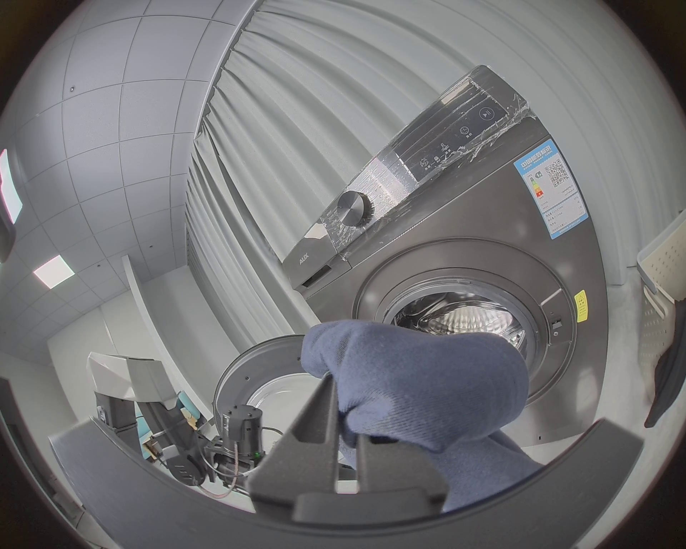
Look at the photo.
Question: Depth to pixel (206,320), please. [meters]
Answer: Pixel (206,320) lies at roughly 3.195 meters from the camera.

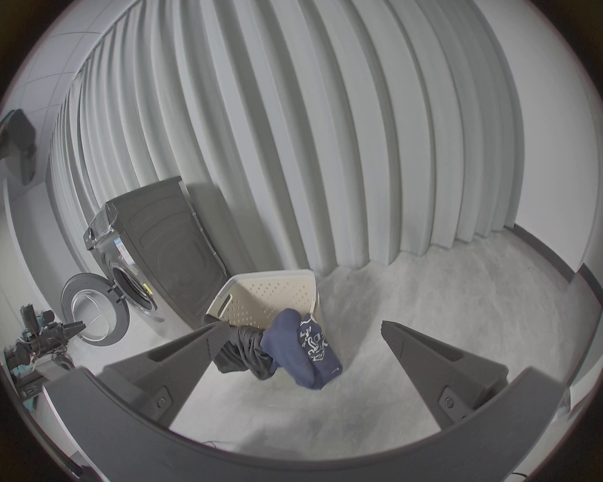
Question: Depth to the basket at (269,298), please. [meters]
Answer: The basket at (269,298) lies at roughly 0.696 meters from the camera.

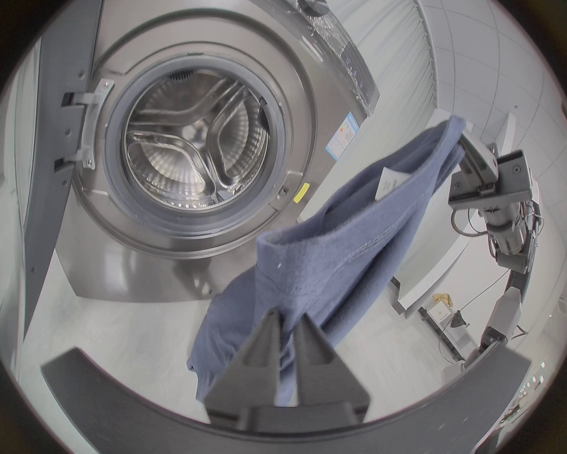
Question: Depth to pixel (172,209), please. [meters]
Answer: Pixel (172,209) lies at roughly 0.299 meters from the camera.

